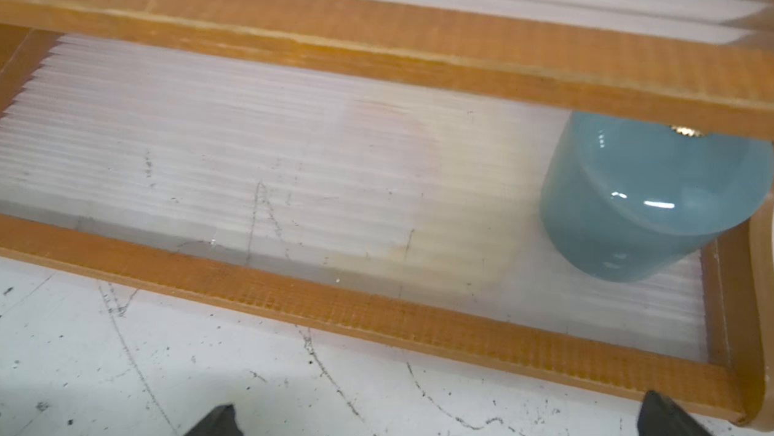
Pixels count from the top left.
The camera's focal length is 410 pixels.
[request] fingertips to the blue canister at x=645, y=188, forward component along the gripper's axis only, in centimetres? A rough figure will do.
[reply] 7 centimetres forward.
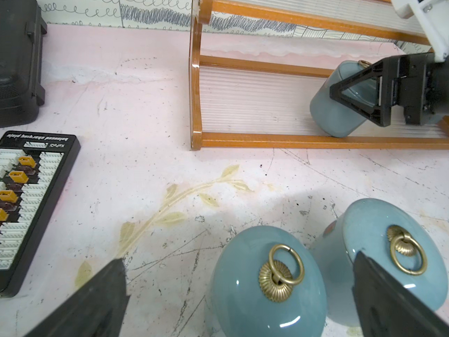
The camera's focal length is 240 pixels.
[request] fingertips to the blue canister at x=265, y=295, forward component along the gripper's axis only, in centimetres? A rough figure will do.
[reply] 2 centimetres forward.
